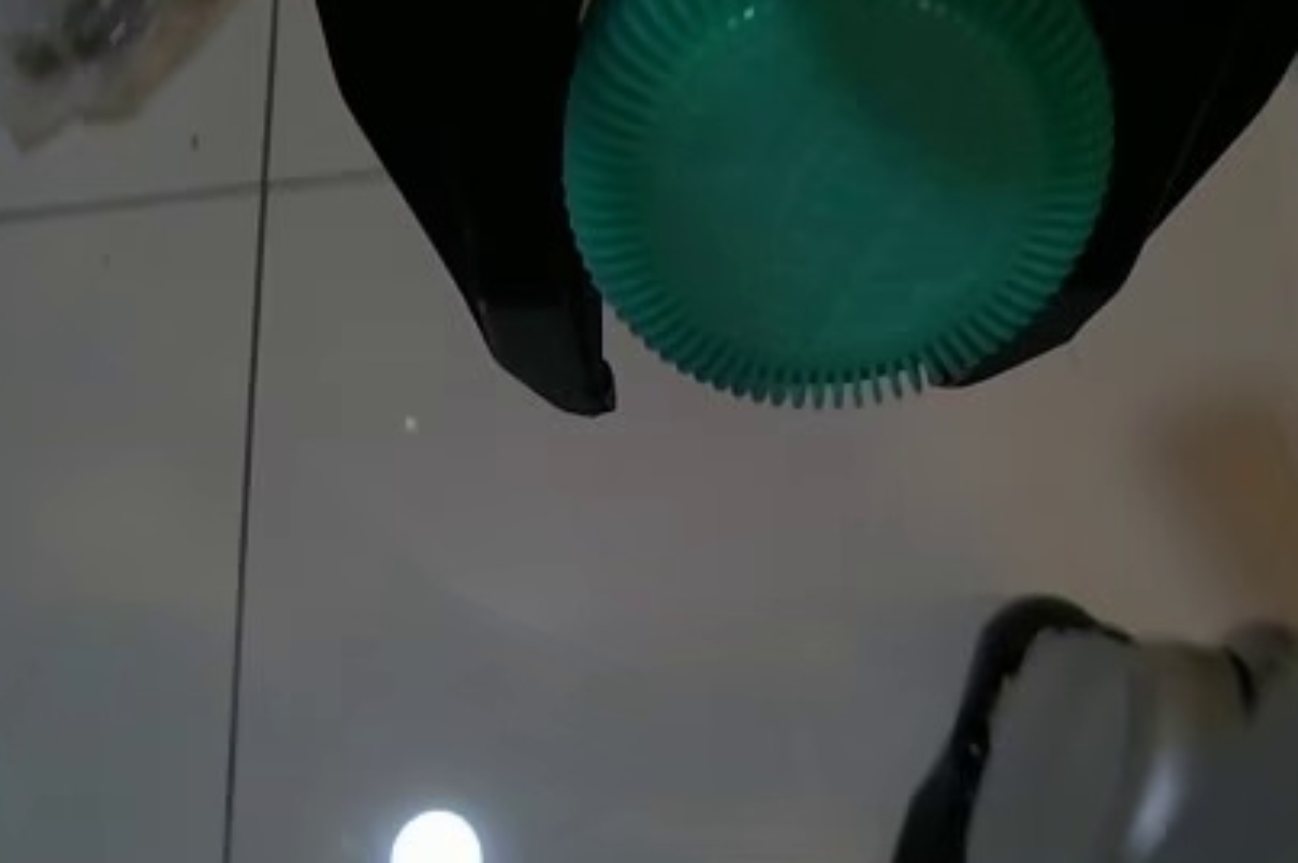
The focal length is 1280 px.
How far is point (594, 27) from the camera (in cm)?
6.7
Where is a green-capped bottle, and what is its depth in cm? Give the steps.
Location: (842, 104)
Opposite edges: (574, 83), (1109, 83)
Span in the image = 1109 - 574 = 535 px
Real span ≈ 2.9 cm
Distance = focal length * real span / span in the image = 1280 * 2.9 / 535 = 6.9 cm
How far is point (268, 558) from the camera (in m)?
0.580
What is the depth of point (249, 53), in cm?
61.6
